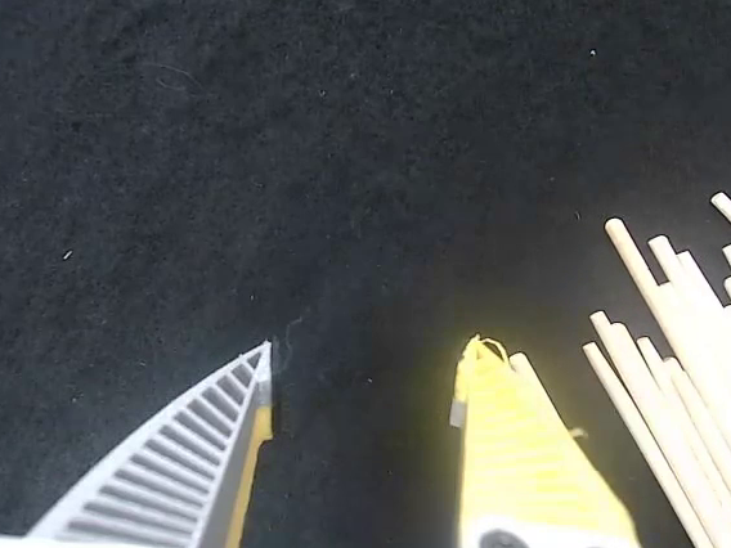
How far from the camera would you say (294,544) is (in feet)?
0.569

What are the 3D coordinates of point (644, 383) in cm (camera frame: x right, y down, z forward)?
(9.1, 3.6, 19.6)

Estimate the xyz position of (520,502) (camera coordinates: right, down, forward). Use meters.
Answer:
(0.023, 0.035, 0.090)

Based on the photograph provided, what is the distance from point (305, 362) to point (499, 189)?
3.37 inches

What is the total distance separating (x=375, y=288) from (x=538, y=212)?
6.1 cm

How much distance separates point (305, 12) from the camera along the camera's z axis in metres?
0.193

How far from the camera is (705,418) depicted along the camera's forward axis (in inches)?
7.76

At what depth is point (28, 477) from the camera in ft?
0.537

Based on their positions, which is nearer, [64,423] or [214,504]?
[214,504]

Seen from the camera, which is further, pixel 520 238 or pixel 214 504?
pixel 520 238

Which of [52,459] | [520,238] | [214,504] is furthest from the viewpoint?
[520,238]

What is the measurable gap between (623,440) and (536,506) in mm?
122

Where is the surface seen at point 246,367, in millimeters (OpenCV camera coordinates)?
(-26, 20, 127)

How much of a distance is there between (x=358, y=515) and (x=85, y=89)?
155mm

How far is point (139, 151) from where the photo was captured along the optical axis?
7.05 inches

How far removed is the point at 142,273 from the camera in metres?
0.175

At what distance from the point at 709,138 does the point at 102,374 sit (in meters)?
0.217

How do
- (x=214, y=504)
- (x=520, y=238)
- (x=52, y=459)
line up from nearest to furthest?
1. (x=214, y=504)
2. (x=52, y=459)
3. (x=520, y=238)

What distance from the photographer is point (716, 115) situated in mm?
214

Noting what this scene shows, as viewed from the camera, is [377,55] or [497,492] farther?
[377,55]

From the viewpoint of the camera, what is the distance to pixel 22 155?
0.570ft

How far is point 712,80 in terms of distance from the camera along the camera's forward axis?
215 mm

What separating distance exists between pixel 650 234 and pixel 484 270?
60mm
